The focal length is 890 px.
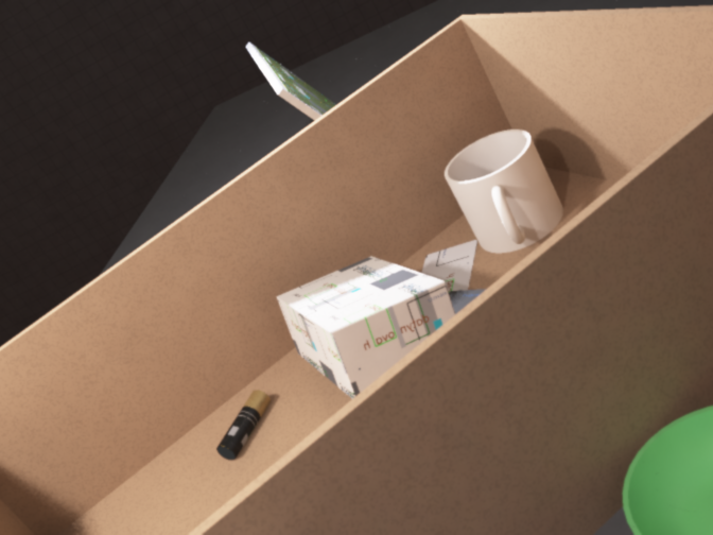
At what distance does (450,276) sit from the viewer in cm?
80.5

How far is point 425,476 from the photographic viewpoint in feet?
1.453

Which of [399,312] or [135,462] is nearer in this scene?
[399,312]

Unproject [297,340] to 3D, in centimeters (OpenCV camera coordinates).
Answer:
(-5.0, 6.2, 75.9)

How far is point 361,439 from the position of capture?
42.1cm

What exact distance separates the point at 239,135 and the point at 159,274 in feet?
2.667

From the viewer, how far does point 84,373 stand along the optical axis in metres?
0.756

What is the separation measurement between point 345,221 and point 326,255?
1.44 inches

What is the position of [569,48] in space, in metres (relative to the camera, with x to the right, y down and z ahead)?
(0.174, -0.180, 0.728)

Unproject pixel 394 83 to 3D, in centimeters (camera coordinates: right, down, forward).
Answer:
(3.5, -17.1, 82.3)

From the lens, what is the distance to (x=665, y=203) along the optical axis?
472 mm

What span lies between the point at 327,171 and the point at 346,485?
436 millimetres

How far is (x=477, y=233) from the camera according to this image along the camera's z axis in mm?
802

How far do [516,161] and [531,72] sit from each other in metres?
0.100

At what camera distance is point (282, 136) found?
141.3 centimetres

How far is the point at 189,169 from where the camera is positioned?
60.01 inches

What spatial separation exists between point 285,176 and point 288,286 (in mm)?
102

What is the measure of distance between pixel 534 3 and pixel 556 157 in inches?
22.05

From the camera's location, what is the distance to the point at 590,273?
0.460m
